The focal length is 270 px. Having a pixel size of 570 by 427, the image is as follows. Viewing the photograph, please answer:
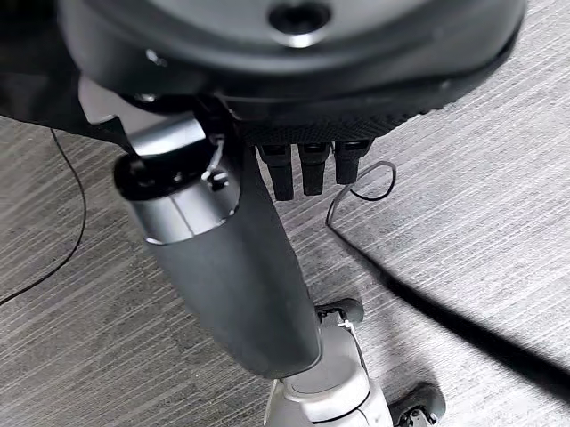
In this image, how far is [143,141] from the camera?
6.0 cm

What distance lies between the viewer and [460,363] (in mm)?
532

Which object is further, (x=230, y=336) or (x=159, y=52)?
(x=230, y=336)

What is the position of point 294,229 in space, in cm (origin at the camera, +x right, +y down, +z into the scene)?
(2.4, 1.8, 61.3)

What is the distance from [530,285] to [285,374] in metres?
0.64

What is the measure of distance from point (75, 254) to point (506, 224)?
1002mm

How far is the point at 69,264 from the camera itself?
697 millimetres

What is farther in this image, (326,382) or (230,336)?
(326,382)

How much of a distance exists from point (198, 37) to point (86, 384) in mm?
887

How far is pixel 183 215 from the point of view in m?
0.06

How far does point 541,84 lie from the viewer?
55.2 centimetres

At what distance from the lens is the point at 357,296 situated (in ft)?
1.89

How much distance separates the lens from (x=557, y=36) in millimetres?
554

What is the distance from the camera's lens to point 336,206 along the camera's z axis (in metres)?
0.60

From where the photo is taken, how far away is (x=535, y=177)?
0.54 meters

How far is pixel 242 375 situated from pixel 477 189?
63.8 centimetres

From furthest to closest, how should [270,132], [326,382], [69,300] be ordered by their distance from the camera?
[69,300], [326,382], [270,132]

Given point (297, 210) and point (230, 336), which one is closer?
point (230, 336)

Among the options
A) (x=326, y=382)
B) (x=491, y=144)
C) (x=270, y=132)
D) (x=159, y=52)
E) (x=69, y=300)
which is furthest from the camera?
(x=69, y=300)

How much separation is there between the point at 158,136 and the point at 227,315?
52mm

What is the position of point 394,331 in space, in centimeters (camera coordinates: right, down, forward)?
(23.0, 22.7, 55.8)

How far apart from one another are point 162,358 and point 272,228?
0.69m

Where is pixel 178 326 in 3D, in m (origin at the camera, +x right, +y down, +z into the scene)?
(-0.246, 0.246, 0.630)
